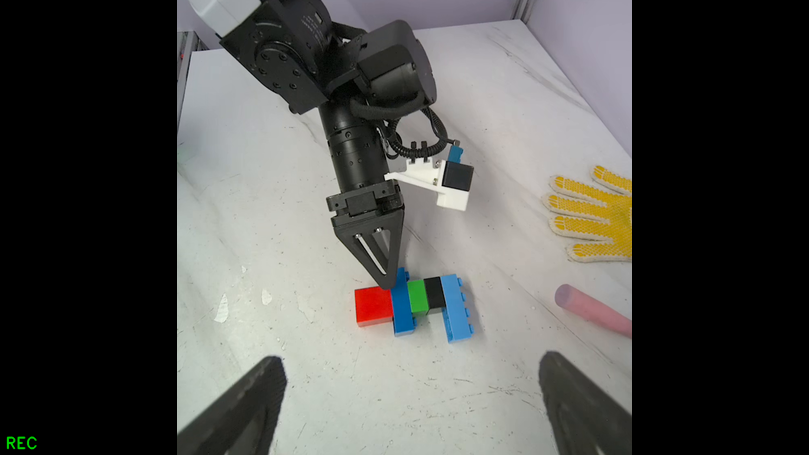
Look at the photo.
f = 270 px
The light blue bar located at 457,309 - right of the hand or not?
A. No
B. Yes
B
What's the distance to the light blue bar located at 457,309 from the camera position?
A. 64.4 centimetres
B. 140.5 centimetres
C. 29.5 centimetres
C
